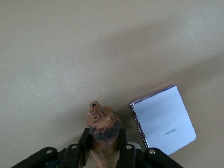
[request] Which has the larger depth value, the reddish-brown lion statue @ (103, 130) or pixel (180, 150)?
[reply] pixel (180, 150)
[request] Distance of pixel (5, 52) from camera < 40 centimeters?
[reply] yes
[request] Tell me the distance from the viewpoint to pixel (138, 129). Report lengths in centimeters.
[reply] 19 centimeters
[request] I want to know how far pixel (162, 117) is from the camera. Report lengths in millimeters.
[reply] 188 millimeters
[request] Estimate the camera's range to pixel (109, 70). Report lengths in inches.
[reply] 8 inches
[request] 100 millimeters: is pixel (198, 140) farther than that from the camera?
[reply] yes
